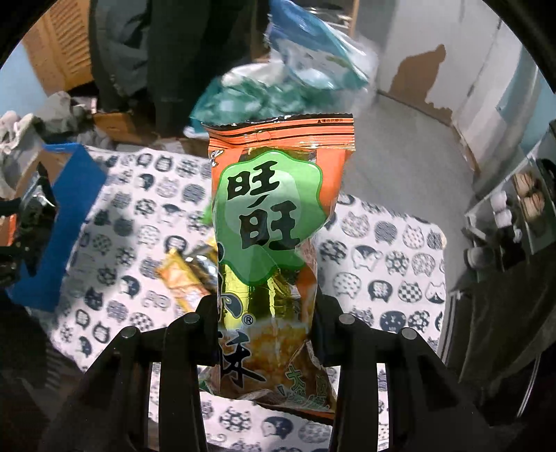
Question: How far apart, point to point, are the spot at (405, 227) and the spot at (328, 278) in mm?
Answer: 148 millimetres

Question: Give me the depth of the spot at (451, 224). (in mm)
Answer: 737 millimetres

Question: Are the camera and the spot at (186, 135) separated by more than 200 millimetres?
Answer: Yep

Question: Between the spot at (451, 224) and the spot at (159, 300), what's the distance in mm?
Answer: 1126 millimetres

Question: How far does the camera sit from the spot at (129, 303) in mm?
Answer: 257 millimetres

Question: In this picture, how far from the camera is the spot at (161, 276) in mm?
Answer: 255 millimetres

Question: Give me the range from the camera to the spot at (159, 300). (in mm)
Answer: 265 millimetres

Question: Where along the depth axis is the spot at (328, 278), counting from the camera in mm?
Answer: 285 millimetres

